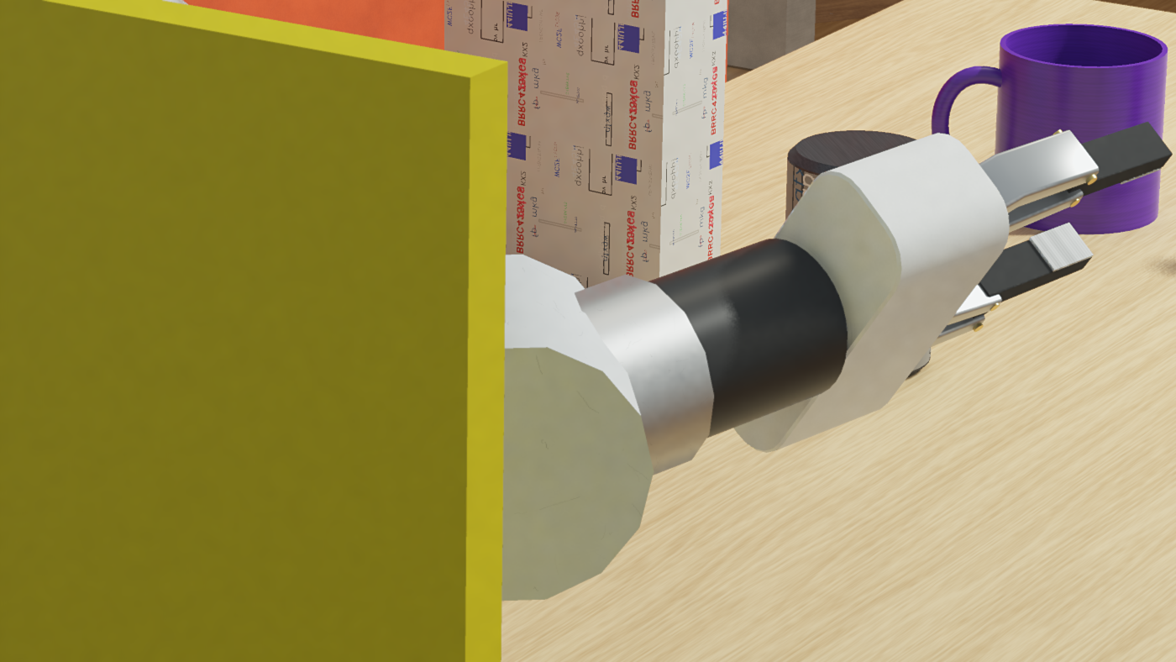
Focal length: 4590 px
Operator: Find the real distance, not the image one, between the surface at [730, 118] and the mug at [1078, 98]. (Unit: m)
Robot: 0.29 m
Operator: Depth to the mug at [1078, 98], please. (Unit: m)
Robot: 2.45 m
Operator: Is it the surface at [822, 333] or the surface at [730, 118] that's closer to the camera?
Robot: the surface at [822, 333]
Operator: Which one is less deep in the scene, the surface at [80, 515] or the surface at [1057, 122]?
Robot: the surface at [80, 515]
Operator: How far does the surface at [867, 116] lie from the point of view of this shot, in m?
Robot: 2.69 m
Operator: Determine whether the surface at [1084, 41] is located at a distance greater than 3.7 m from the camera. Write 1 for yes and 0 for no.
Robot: 0
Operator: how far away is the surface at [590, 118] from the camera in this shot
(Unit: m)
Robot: 2.34 m
